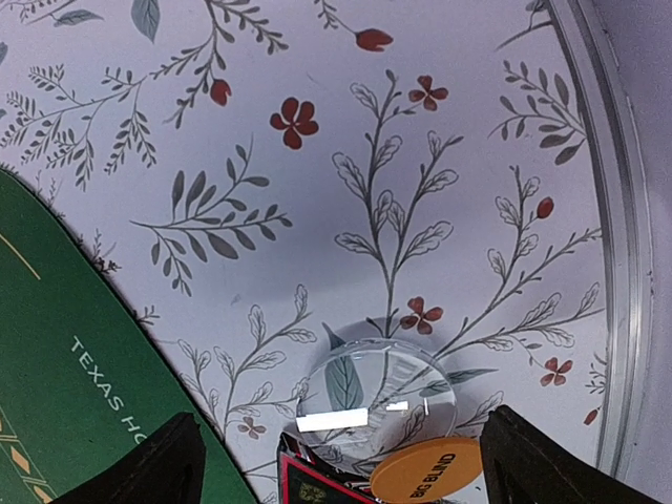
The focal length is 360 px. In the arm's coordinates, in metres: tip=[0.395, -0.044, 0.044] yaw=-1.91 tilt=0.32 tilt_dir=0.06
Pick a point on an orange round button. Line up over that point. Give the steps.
Orange round button: at (439, 466)
Going straight down, the gripper lands at: (353, 377)
Gap right in the image: about 0.034 m
Gap up in the image: about -0.037 m
Image right, in the arm's axes = (cos(yaw), sin(yaw)) = (cos(-1.91), sin(-1.91)) = (-0.333, -0.943)
Image up, in the arm's axes = (-sin(yaw), cos(yaw)) = (0.943, -0.333)
Move = gap right * image right + gap up * image up = 0.034 * (-0.333, -0.943) + (-0.037) * (0.943, -0.333) = (-0.046, -0.020) m
Goal = tip + move = (0.395, -0.044) + (-0.046, -0.020) = (0.349, -0.064) m
Distance to move = sqrt((-0.046)^2 + (-0.020)^2) = 0.050 m
Already lined up (within 0.02 m)? 0.050 >= 0.02, so no
